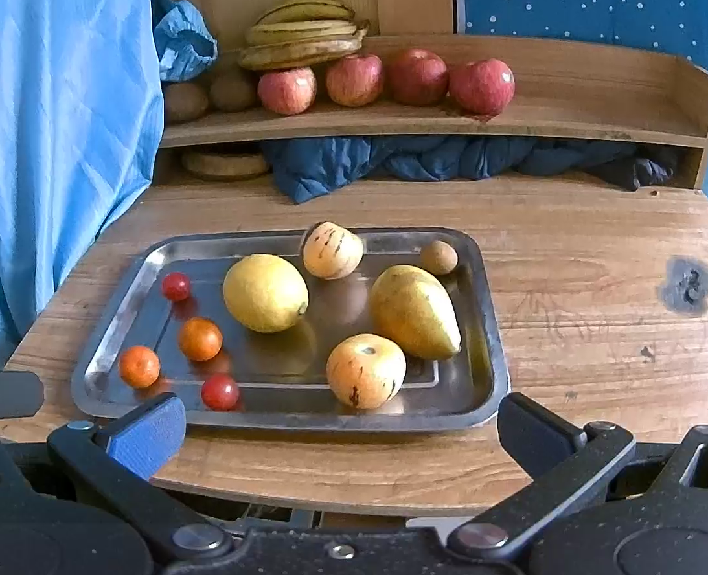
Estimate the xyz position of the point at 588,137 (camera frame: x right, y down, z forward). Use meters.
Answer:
(0.249, -0.158, 0.455)

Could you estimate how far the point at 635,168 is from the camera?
1.523ft

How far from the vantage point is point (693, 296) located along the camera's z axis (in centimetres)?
34.4

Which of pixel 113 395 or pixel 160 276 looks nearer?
pixel 113 395

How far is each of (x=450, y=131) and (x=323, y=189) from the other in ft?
0.479

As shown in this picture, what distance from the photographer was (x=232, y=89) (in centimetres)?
52.1

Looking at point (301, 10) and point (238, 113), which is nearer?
point (301, 10)

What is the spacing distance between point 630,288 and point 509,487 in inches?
8.41

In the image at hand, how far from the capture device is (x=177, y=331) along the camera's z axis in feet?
1.102

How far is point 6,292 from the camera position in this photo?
0.411 metres

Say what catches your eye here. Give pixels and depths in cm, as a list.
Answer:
- shelf (563,120): 46.6 cm
- tabletop (595,288): 36.5 cm
- tray (485,327): 32.8 cm

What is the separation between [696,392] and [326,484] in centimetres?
25.9

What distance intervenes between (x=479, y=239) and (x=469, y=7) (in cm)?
28.9

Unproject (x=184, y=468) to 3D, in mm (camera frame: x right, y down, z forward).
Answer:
(-103, 111, 271)

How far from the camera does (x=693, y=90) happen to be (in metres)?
0.434

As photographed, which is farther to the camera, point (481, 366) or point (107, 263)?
point (107, 263)

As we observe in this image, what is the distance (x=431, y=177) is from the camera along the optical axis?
1.668 ft

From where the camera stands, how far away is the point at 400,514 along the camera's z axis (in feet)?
0.821
